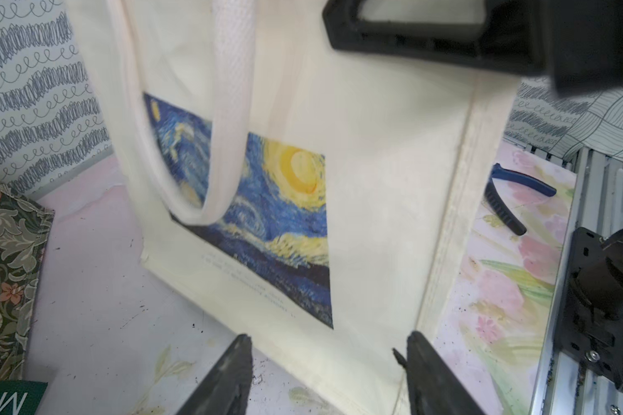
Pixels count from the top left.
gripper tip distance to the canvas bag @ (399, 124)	88 millimetres
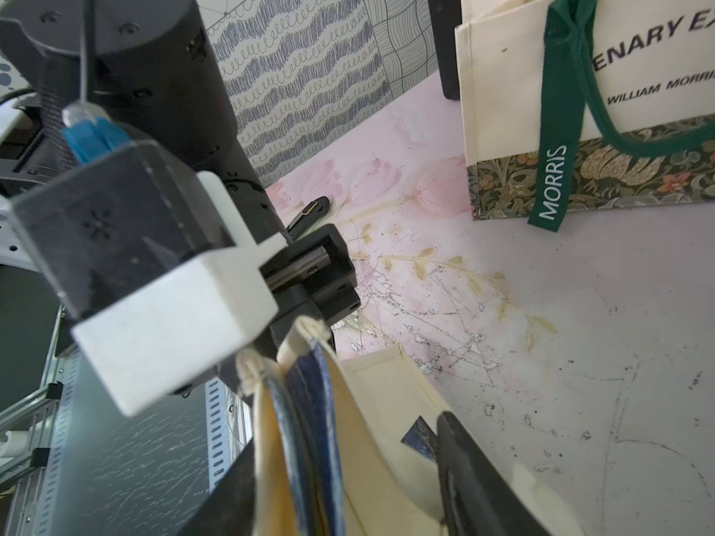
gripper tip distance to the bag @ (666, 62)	379 millimetres
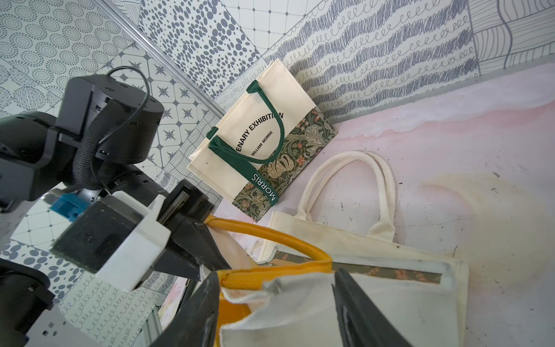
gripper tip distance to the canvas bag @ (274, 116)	435 millimetres
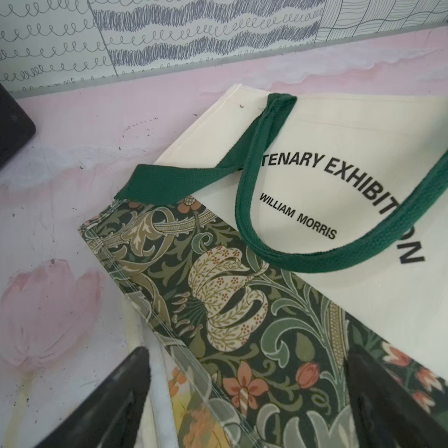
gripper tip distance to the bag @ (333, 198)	175 millimetres
